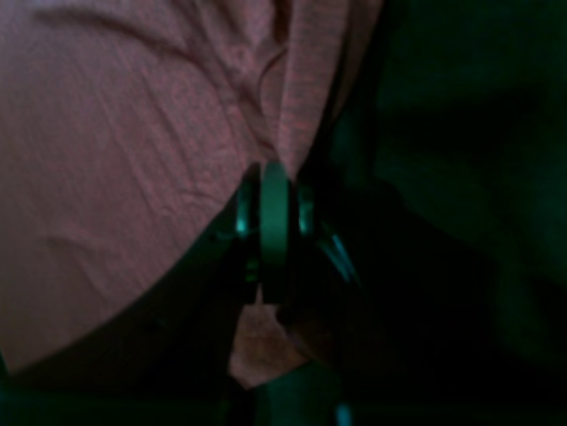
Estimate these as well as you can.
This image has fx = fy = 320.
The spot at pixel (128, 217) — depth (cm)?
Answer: 19.1 cm from the camera.
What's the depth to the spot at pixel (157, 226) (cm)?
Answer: 17.3 cm.
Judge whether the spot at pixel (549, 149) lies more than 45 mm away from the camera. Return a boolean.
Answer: True
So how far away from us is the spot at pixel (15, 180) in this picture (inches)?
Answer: I'd say 12.4 in.
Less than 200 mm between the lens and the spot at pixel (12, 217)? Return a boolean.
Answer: False
